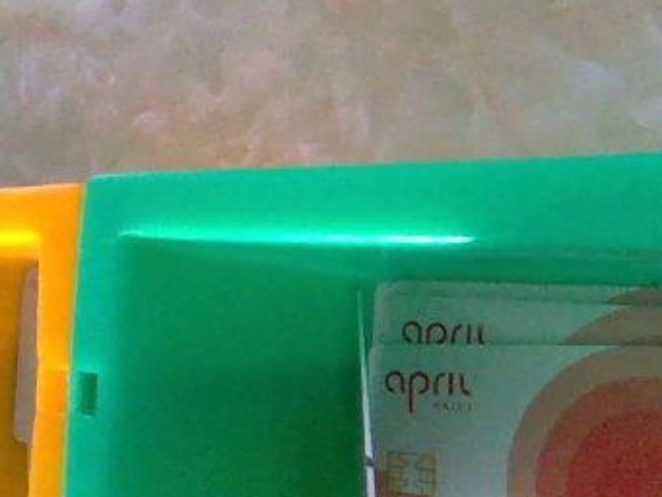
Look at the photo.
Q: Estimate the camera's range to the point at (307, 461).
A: 15.1cm
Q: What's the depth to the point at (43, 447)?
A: 12.3cm
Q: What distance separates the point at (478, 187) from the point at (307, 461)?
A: 8.4cm
